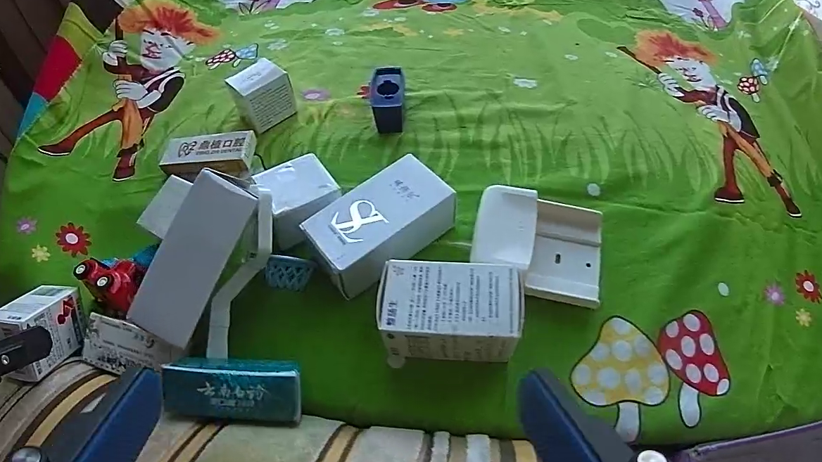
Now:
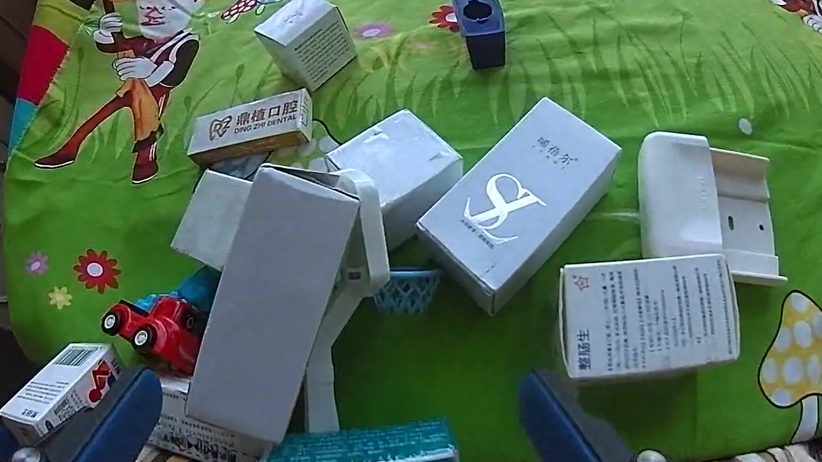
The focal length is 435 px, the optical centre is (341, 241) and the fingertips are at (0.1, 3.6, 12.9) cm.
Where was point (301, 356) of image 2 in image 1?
[205, 286]
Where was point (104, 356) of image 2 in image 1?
[72, 293]
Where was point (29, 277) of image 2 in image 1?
[18, 234]
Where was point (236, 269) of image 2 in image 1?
[172, 236]
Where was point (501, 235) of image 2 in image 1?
[352, 238]
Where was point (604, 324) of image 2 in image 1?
[409, 298]
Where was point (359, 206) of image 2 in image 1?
[257, 203]
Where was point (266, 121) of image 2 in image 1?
[220, 149]
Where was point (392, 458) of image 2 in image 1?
[254, 371]
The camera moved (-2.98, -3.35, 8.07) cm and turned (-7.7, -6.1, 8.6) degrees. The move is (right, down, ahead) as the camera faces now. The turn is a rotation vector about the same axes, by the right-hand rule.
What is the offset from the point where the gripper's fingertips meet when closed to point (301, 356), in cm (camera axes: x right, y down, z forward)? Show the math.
In image 1: (205, 286)
Lens distortion: small
Corrected for the turn = (205, 286) rotated by (7.7, 6.1, -8.6) degrees = (259, 243)
Disparity in y = 243 − 356 = -113 px
Pixels from centre = 243 − 241 = 2 px
Depth = (focal length × move down − pixels from centre × move ahead) ÷ disparity = (435 × (-3.35) − 2 × 8.07) ÷ (-113) = (-1457.25 − 16.14) ÷ (-113) = -1473.39 ÷ (-113) = 13.0 cm
Right of the camera = (x − centre x) × depth ÷ focal length = (301 − 341) × 13.0 ÷ 435 = -1.2 cm
Down from the camera = (y − centre y) × depth ÷ focal length = (356 − 241) × 13.0 ÷ 435 = 3.4 cm
From the fingertips = (right, down, depth) − fingertips = (-1.2, 3.4, 13.0) − (0.1, 3.6, 12.9) = (-1.3, -0.2, 0.1) cm
Between the fingers? yes
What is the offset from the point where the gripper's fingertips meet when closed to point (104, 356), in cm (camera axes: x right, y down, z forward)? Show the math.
In image 1: (72, 293)
Lens distortion: large, but it mostly cancels out here
Corrected for the turn = (72, 293) rotated by (7.7, 6.1, -8.6) degrees = (141, 267)
Disparity in y = 267 − 356 = -89 px
Pixels from centre = 267 − 241 = 26 px
Depth = (focal length × move down − pixels from centre × move ahead) ÷ disparity = (435 × (-3.35) − 26 × 8.07) ÷ (-89) = (-1457.25 − 209.82) ÷ (-89) = -1667.07 ÷ (-89) = 18.7 cm
Right of the camera ≈ -11.7 cm
Down from the camera ≈ 5.7 cm
From the fingertips = (right, down, depth) − fingertips = (-11.7, 5.7, 18.7) − (0.1, 3.6, 12.9) = (-11.8, 2.1, 5.8) cm
Between the fingers? no
